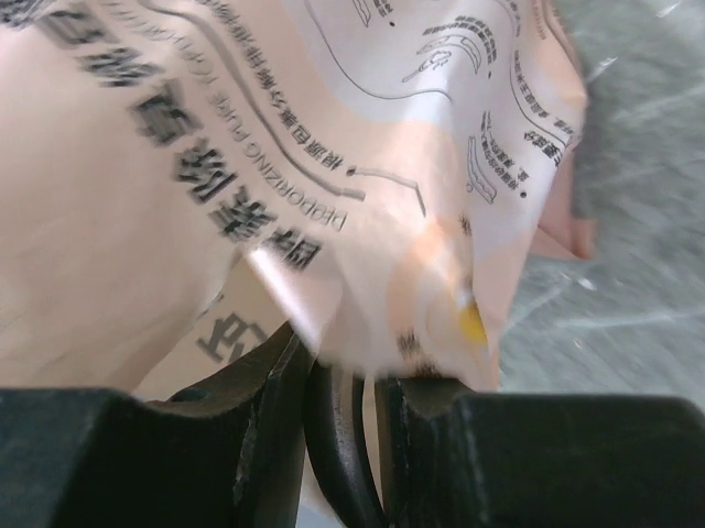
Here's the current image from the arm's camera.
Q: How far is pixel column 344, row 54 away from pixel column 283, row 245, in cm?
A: 6.7 centimeters
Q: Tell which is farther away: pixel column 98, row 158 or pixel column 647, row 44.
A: pixel column 647, row 44
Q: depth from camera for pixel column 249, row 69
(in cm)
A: 10.7 centimeters
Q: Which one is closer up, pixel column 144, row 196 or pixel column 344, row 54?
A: pixel column 144, row 196
